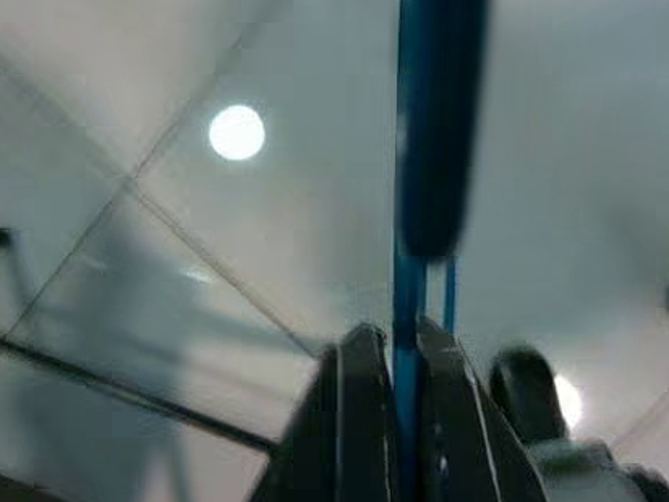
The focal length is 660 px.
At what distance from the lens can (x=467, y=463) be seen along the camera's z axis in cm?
7.4

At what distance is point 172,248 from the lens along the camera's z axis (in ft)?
2.436

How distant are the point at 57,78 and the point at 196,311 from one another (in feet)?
1.076

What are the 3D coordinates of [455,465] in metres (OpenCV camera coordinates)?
(0.014, 0.024, 0.073)

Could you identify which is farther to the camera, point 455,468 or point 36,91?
point 36,91

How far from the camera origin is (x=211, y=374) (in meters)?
0.749

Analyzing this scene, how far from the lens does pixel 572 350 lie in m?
0.666

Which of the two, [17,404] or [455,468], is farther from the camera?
[17,404]

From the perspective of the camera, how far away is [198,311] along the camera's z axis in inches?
29.29

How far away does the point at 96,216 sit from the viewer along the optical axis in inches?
29.92

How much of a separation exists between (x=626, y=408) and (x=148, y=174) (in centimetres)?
56.8

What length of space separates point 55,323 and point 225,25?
400mm

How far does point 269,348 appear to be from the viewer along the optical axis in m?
0.728

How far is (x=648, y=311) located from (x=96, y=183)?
0.617 m

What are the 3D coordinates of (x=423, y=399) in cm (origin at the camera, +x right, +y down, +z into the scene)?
(1.1, 1.9, 8.3)

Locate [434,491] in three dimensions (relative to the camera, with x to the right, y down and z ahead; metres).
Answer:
(0.011, 0.027, 0.073)

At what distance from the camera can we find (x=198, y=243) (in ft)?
2.401

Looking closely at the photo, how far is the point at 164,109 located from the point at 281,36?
0.500 ft

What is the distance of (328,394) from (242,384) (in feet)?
2.226

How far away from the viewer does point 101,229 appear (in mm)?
760

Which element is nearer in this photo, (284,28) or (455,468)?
(455,468)
